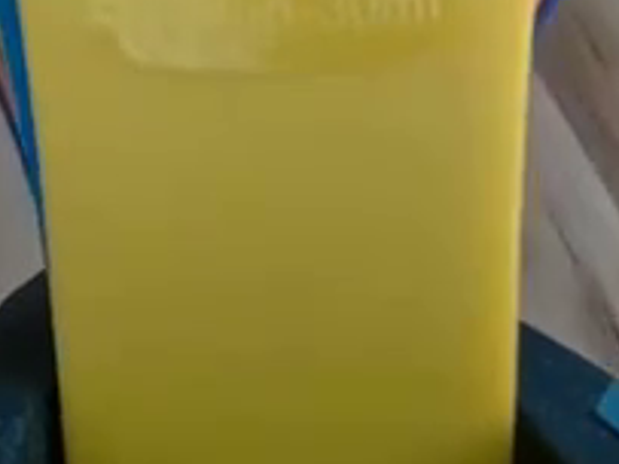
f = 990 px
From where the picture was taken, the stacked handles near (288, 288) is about 7.2 cm away.
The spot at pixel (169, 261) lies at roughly 7.1 cm from the camera.
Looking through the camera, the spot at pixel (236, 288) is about 7.2 cm away.
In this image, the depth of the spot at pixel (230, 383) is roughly 7.3 cm.
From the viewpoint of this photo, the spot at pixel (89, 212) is 7.1 cm away.
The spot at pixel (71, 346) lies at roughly 7.2 cm from the camera.
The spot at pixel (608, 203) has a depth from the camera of 15.8 cm.
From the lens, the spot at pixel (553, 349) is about 8.8 cm away.
